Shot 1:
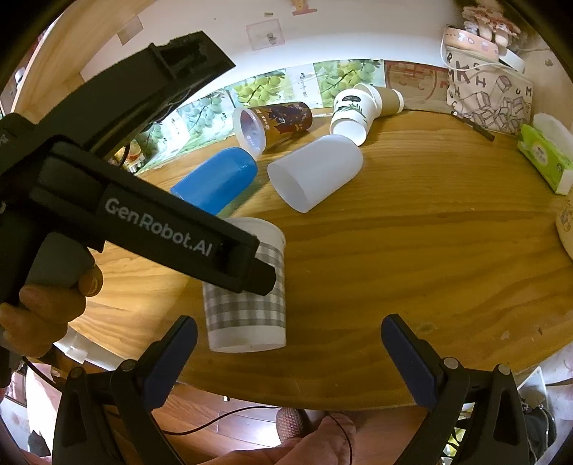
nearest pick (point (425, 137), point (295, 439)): Point (425, 137).
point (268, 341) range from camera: 12.8 centimeters.
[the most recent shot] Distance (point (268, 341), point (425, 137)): 36.0 centimeters.
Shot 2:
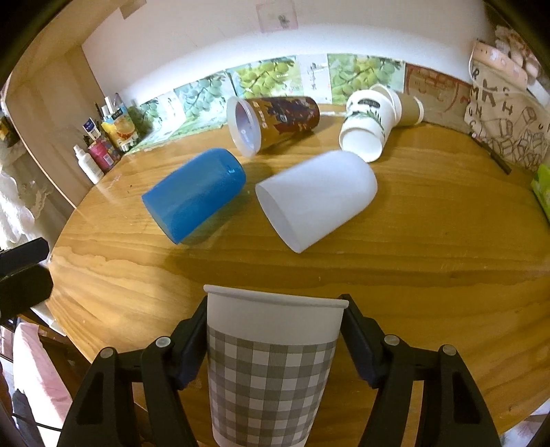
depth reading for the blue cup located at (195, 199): 18.8 centimeters.
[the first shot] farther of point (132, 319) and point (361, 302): Point (132, 319).
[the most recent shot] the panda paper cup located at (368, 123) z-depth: 19.1 centimeters.
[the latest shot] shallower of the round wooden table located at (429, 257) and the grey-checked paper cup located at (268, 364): The grey-checked paper cup.
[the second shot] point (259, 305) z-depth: 7.3 centimeters.
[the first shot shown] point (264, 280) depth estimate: 12.5 centimeters.
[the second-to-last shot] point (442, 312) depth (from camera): 14.0 centimeters.
